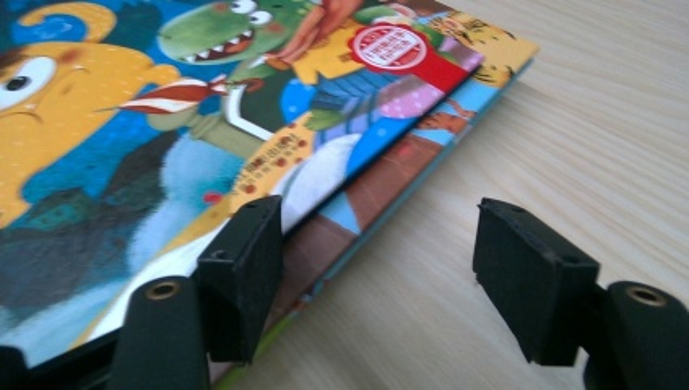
Is the spot at pixel (77, 324) nearer than 5cm to the camera or not? Write 1 for yes and 0 for no. 0
Tell me how far into the scene the spot at pixel (629, 241) sits, measured from the camera. Reply in plain English. Measured from the camera, the spot at pixel (629, 241) is 14.5cm away.
Depth-wise, the spot at pixel (631, 36) or the spot at pixel (259, 125): which comes first? Reply in plain English. Of the spot at pixel (631, 36) and the spot at pixel (259, 125), the lower depth value goes to the spot at pixel (259, 125).
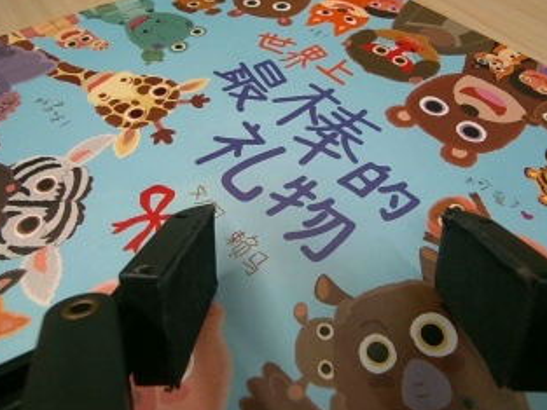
Is the spot at pixel (159, 116) nearer than 10cm to the camera or not? Write 1 for yes and 0 for no. 0
Tell me how far into the scene the spot at pixel (2, 262) sits, measured from the camera. Reply in plain English. Measured from the camera, the spot at pixel (2, 262) is 11.1cm away.
Depth-wise, the spot at pixel (397, 232) or the spot at pixel (325, 42): which comes first? Reply in plain English. Of the spot at pixel (397, 232) and the spot at pixel (325, 42), the lower depth value goes to the spot at pixel (397, 232).
